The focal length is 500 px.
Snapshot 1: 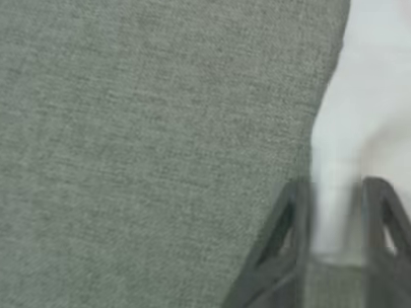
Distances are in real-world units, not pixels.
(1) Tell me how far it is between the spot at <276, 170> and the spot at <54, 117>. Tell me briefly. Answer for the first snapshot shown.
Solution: Roughly 6.1 cm in a straight line.
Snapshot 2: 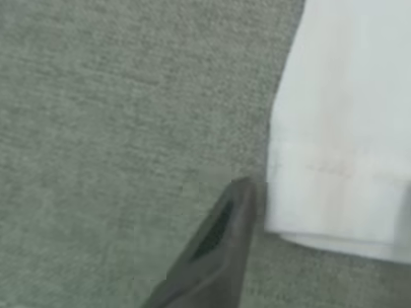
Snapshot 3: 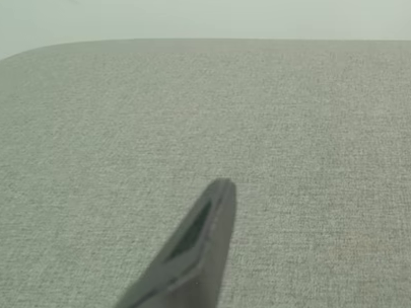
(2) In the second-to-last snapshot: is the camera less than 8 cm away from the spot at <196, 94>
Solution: No
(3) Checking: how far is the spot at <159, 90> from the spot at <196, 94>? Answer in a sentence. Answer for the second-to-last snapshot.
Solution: It comes to 0.8 cm.
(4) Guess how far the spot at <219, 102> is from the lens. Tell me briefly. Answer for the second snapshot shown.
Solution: 10.8 cm.
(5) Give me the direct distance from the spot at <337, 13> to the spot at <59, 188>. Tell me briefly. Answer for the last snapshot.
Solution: Around 45.3 cm.
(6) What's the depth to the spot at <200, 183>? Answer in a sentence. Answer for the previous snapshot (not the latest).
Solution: The camera is 10.4 cm from the spot at <200, 183>.
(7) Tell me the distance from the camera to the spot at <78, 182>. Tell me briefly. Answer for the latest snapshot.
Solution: 32.1 cm, roughly.
